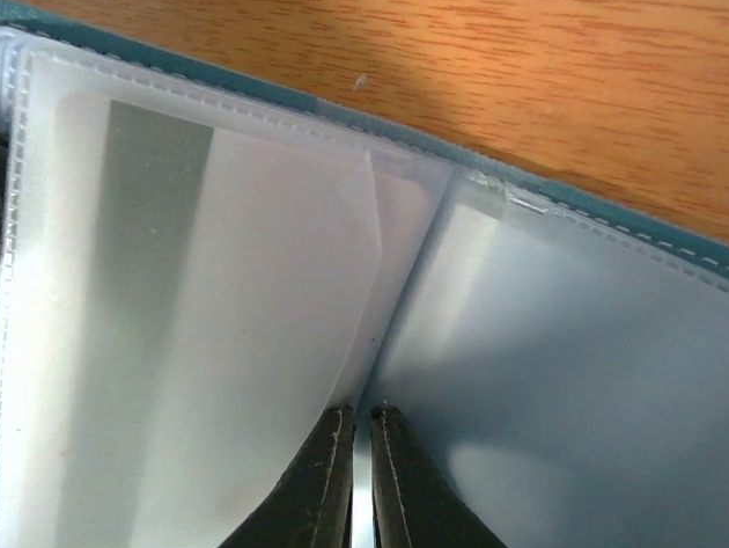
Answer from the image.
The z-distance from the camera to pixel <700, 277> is 0.07 meters.
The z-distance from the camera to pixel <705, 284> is 0.07 meters.
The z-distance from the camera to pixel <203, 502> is 0.10 meters.
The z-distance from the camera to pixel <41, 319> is 0.08 meters.
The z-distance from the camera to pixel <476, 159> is 0.08 meters.
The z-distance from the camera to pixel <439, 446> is 0.09 meters.
